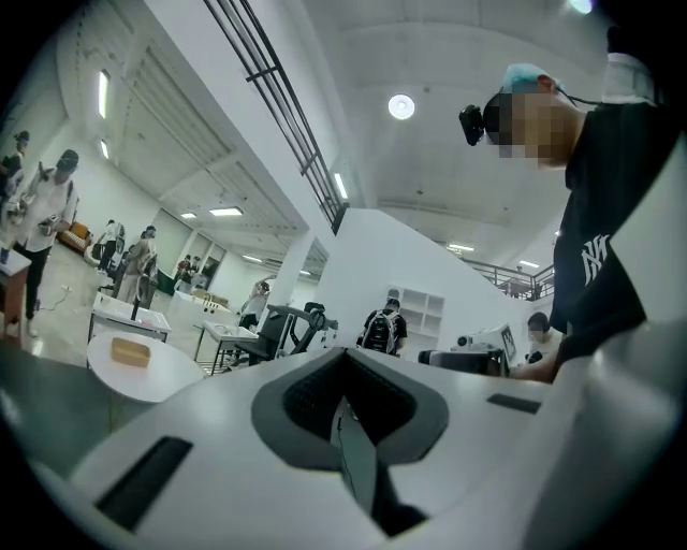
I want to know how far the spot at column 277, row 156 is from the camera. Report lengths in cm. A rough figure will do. 164 cm or so.
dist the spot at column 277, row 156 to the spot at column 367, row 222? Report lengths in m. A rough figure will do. Roughly 2.35 m.
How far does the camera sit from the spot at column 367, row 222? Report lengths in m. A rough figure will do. Approximately 3.54 m.
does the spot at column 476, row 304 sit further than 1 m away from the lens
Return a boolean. true
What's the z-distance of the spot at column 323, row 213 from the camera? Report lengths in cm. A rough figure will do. Looks like 329 cm.
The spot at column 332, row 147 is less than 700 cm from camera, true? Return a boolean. true
